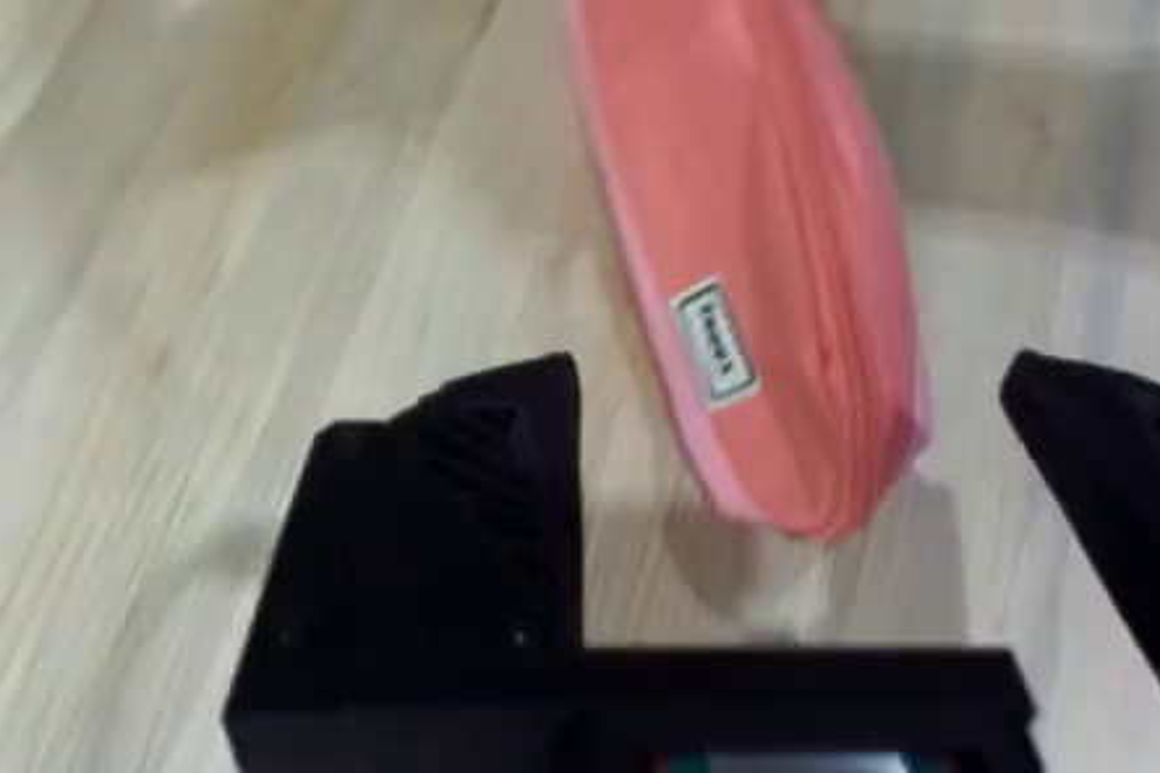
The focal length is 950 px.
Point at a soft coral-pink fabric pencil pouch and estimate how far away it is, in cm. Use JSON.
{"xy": [745, 168], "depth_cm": 26.3}
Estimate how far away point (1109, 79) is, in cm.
36.6
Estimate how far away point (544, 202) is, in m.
0.336
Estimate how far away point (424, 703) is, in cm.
9.8
